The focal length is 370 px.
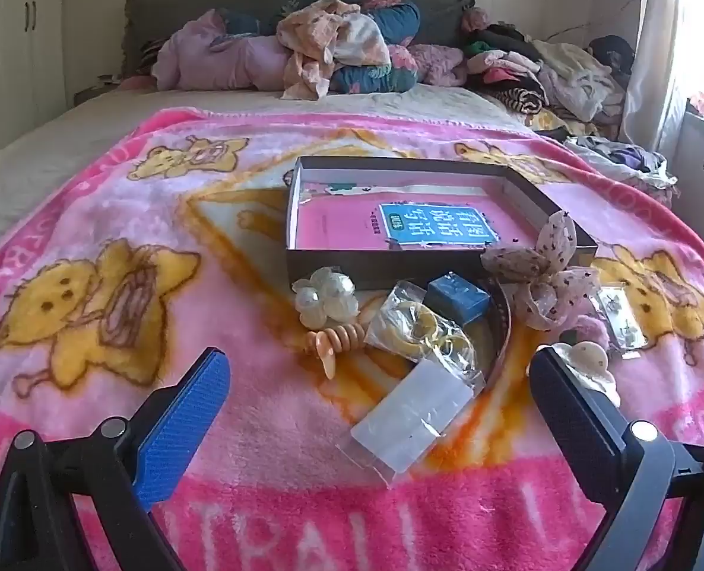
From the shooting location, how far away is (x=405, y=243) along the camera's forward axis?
36.2 cm

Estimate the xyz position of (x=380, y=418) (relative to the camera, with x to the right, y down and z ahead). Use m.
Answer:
(0.016, 0.077, 0.202)

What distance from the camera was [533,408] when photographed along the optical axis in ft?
0.72

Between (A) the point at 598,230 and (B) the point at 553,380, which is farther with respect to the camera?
(A) the point at 598,230

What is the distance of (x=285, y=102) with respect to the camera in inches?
39.99

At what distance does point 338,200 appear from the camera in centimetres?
43.2

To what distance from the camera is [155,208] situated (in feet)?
1.32

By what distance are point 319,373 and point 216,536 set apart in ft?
0.41

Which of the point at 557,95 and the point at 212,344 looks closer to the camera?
the point at 212,344

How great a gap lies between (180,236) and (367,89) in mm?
1062

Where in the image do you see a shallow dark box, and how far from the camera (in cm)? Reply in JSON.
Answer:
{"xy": [527, 191], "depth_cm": 43.7}

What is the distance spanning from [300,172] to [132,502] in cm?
44.4

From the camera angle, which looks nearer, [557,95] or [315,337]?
[315,337]

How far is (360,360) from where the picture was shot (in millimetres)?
247

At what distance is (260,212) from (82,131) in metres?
0.94

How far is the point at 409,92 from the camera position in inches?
50.03

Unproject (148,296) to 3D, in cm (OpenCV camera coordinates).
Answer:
(-17.1, 1.3, 27.4)

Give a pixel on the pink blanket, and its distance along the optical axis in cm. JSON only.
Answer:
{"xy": [81, 230], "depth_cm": 34.9}

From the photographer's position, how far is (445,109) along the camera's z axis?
1051 millimetres
